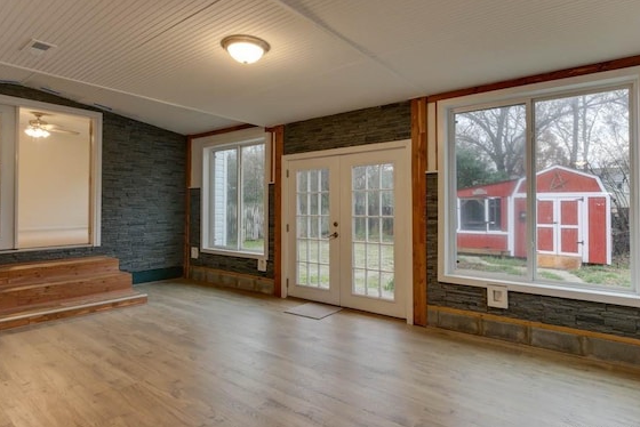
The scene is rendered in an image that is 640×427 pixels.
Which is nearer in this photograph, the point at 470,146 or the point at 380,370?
the point at 380,370

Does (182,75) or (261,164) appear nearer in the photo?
(182,75)

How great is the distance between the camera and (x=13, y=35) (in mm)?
2878

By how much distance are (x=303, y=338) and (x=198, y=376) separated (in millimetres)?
1096

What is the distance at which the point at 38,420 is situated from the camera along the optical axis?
7.41 feet

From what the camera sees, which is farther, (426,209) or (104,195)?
(104,195)

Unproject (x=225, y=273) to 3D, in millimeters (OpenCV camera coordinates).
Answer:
(-1482, 940, 6004)

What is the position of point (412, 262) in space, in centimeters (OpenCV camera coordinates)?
(99, 52, 411)

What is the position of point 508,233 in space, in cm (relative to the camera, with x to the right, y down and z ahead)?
(180, 19, 362)

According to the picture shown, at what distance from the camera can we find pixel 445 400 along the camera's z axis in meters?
2.48

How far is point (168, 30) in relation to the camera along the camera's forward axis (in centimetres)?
273

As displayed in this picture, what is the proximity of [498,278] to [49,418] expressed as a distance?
362 centimetres

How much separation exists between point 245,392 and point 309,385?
0.44m

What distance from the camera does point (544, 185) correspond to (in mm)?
3421

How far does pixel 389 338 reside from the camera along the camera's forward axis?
365 cm

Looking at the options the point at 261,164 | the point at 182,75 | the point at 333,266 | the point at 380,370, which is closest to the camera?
the point at 380,370

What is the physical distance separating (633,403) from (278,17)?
3.40 metres

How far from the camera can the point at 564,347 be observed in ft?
10.6

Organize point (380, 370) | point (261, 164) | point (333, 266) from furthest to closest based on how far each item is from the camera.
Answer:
point (261, 164) > point (333, 266) > point (380, 370)

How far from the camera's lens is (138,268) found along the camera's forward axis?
6065 mm

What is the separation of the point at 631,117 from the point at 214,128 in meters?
5.20

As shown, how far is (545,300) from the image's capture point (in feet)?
10.9

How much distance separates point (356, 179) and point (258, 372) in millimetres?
2528
